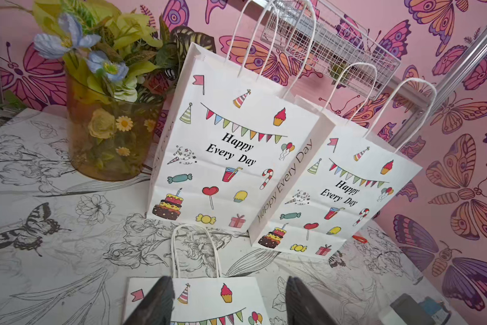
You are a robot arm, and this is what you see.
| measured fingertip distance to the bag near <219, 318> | 255 mm |
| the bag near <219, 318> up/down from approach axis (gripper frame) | down: 226 mm |
